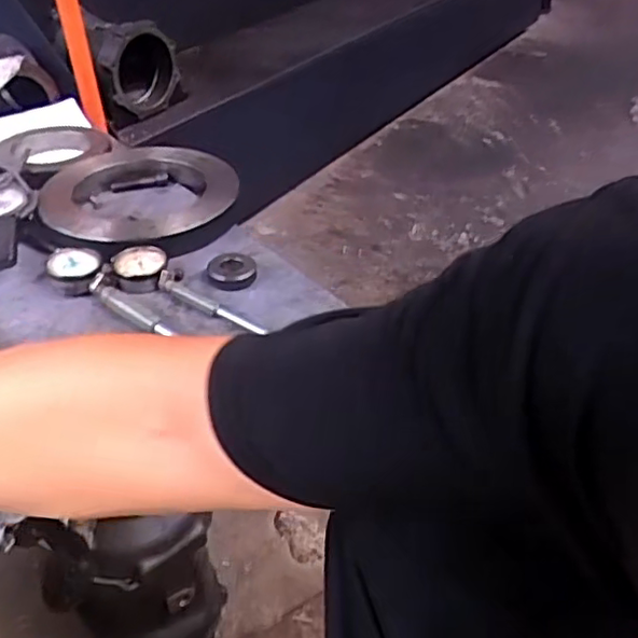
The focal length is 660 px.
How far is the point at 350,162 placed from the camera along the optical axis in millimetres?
1956

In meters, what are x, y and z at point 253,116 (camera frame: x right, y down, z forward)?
(-0.170, -0.527, 1.735)

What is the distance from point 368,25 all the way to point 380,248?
679 millimetres

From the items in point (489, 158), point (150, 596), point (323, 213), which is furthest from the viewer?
point (489, 158)

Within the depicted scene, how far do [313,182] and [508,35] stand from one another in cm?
127.0

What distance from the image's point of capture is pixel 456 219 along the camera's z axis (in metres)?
1.658

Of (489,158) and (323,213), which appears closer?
(323,213)

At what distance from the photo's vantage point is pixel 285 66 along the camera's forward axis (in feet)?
5.354

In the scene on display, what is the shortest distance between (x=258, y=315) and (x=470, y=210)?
112.5cm

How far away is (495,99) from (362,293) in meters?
1.172

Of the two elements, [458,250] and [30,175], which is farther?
[458,250]

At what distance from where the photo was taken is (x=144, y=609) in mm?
787

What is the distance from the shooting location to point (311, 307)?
689mm

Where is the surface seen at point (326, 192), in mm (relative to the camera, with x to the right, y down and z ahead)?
(19, -350, 1835)

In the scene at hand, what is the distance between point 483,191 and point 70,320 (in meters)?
1.299

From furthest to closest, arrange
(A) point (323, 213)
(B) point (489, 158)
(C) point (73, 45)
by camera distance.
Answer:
(B) point (489, 158) → (A) point (323, 213) → (C) point (73, 45)

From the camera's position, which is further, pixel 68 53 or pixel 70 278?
pixel 68 53

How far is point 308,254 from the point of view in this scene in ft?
5.276

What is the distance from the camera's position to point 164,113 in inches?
54.67

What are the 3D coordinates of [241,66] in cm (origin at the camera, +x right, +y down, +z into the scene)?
(-18.9, -62.0, 163.0)

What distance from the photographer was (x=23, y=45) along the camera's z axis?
123.2 cm

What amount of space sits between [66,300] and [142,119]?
0.790 metres

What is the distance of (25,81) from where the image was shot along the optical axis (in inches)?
47.22
